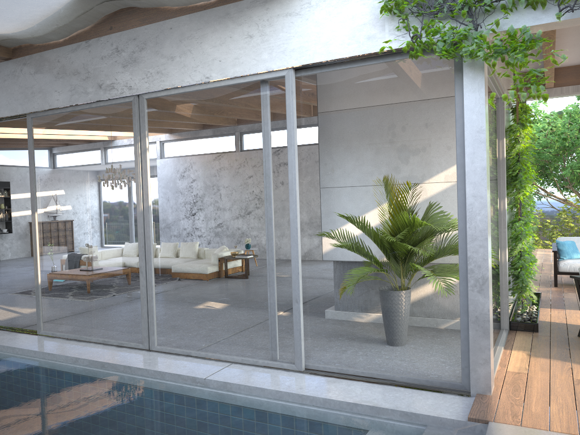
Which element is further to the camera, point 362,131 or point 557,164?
point 557,164

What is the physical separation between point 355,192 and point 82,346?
3.58m

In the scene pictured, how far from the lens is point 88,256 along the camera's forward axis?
577 cm

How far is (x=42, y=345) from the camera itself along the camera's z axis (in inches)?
227

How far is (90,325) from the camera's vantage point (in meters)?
5.81

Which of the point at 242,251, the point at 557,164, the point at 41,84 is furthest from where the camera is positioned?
the point at 557,164

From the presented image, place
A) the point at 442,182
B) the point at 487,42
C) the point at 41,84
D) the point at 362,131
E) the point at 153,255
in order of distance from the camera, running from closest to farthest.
the point at 487,42 < the point at 442,182 < the point at 362,131 < the point at 153,255 < the point at 41,84

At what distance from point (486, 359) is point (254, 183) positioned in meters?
2.46

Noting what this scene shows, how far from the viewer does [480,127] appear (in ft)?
12.3

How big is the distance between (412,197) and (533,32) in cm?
150

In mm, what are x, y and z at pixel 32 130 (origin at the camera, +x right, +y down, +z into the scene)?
(-3152, -1062, 6137)

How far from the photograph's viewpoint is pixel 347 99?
4.33 meters

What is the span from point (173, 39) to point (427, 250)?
127 inches

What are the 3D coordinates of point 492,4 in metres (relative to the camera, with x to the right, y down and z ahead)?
(1.48, -1.55, 3.66)

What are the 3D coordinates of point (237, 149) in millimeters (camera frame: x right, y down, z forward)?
(-503, -643, 4775)

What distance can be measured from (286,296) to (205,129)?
1.81 m

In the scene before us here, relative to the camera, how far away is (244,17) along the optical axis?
4655mm

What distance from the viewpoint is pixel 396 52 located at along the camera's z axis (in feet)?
13.5

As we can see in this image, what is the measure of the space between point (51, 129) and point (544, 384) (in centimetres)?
575

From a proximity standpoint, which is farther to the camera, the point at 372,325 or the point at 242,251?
the point at 242,251

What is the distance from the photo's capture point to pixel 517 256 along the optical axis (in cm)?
562

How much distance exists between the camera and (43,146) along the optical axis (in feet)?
19.8

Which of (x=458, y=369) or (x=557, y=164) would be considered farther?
(x=557, y=164)
